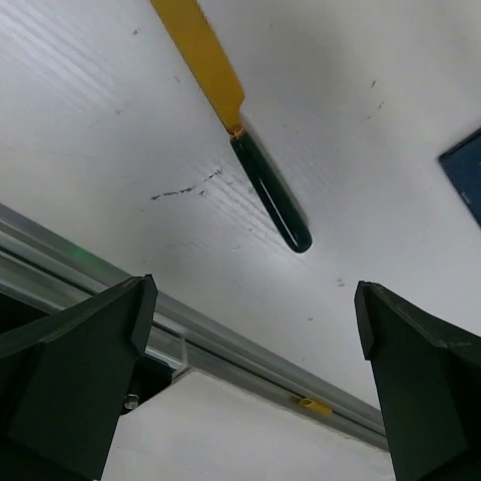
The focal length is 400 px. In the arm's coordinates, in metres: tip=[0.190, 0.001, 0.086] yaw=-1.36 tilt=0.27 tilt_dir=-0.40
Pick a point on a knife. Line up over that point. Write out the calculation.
Knife: at (182, 17)
Spot straight below the gripper: (236, 187)
Error right in the picture ≈ -0.016 m
Error up in the picture ≈ 0.081 m
Picture right, in the arm's axes = (cos(yaw), sin(yaw)) = (cos(-1.36), sin(-1.36)) = (0.209, -0.978)
Picture up, in the arm's axes = (-sin(yaw), cos(yaw)) = (0.978, 0.209)
Move = error right × picture right + error up × picture up = -0.016 × (0.209, -0.978) + 0.081 × (0.978, 0.209) = (0.076, 0.033) m
New position = tip + move = (0.190, 0.001) + (0.076, 0.033) = (0.266, 0.034) m
Length of the move = √(0.076² + 0.033²) = 0.083 m
Lined up to begin with (within 0.02 m)? 0.083 ≥ 0.02, so no
